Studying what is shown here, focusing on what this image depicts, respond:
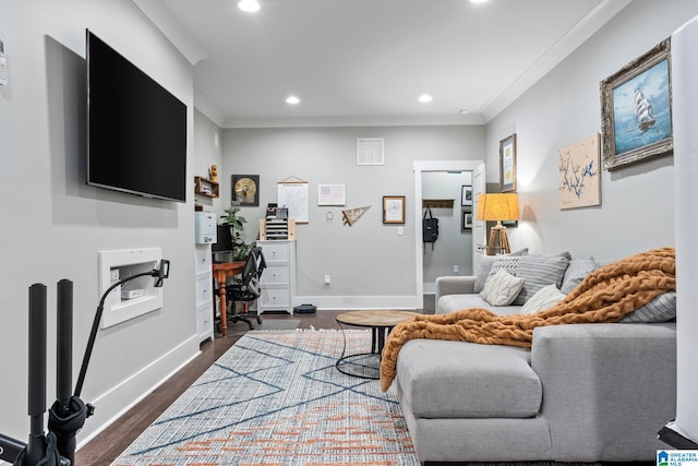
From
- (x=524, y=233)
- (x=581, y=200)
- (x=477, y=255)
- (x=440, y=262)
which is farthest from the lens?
(x=440, y=262)

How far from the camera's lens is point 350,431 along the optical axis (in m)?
2.28

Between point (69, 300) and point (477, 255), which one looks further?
point (477, 255)

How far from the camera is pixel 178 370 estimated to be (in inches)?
135

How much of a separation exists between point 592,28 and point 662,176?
139 centimetres

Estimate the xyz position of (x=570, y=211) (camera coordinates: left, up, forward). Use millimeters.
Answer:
(-1839, 181, 3787)

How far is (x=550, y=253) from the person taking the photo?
416 centimetres

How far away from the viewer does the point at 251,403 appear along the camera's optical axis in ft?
8.81

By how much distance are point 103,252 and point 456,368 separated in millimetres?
1865

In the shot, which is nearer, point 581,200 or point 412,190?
point 581,200

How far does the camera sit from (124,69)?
2.55 meters

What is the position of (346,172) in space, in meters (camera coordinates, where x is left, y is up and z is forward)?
(0.04, 0.83, 6.30)

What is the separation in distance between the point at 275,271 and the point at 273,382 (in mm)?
2875

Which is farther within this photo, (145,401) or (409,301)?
(409,301)

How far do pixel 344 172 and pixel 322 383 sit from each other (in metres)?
3.75

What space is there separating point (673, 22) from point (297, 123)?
4484mm

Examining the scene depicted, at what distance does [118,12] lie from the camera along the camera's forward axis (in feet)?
8.79

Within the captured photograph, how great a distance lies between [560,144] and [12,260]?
12.8 ft

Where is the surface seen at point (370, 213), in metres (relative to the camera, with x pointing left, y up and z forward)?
(-0.29, 0.27, 6.29)

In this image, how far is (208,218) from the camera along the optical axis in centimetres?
435

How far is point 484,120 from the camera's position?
20.3 ft

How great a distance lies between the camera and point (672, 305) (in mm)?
1902

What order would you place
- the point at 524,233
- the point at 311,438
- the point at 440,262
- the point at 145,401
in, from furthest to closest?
the point at 440,262, the point at 524,233, the point at 145,401, the point at 311,438
